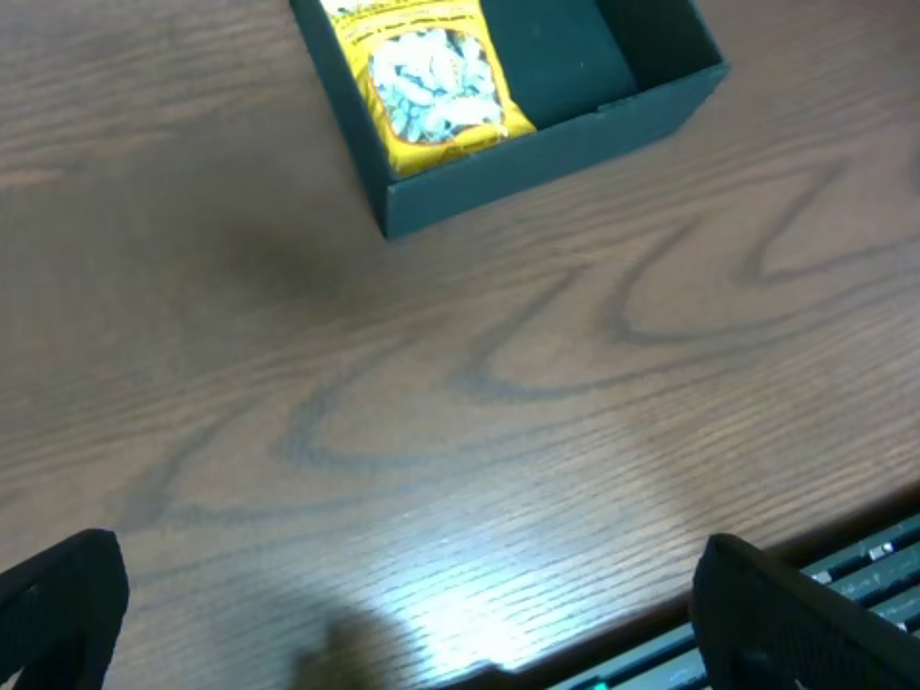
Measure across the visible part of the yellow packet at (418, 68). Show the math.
True size: about 8.6 cm
Edges: (362, 93), (489, 39)
Size in pixels = sqrt((489 - 362)^2 + (93 - 39)^2) = 138 px
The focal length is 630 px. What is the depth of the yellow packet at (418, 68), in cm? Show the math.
Distance from the camera = focal length * true size / size in pixels = 630 * 8.6 / 138 = 39.3 cm
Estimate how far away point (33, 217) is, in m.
0.386
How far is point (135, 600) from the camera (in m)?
0.346
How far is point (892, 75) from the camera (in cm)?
42.0
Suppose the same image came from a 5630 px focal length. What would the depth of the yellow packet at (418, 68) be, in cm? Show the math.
Distance from the camera = focal length * true size / size in pixels = 5630 * 8.6 / 138 = 350.9 cm
